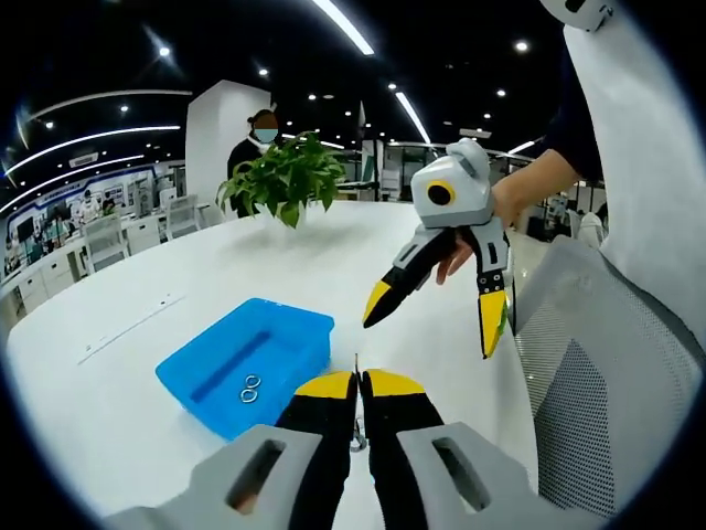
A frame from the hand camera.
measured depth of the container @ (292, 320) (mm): 263
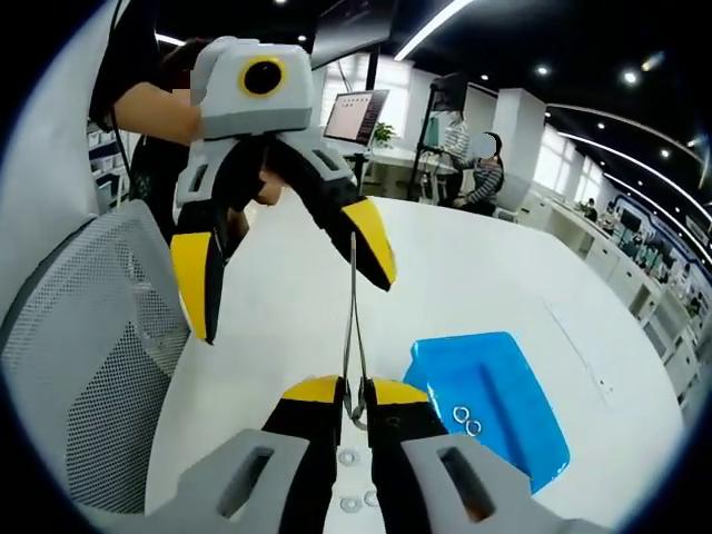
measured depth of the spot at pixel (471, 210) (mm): 1926
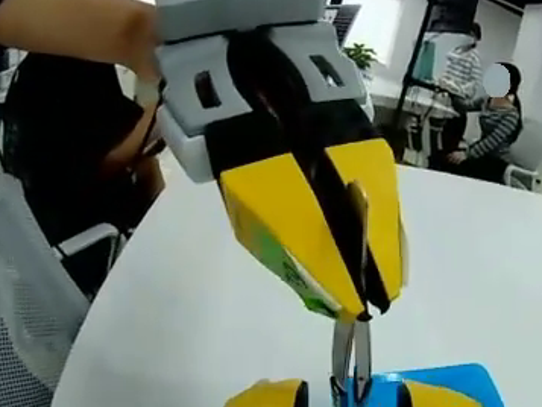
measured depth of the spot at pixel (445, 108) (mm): 1919
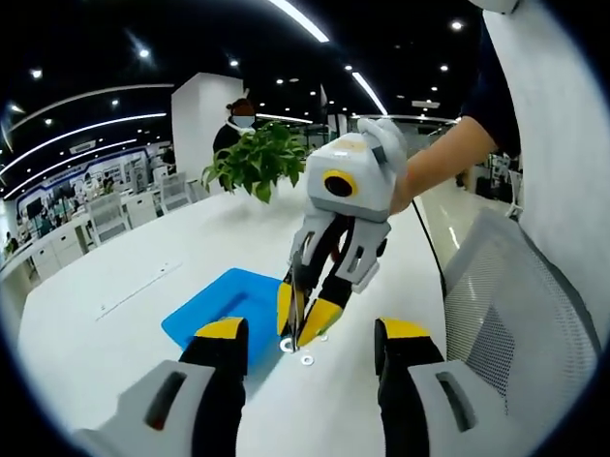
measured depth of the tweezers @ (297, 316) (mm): 154
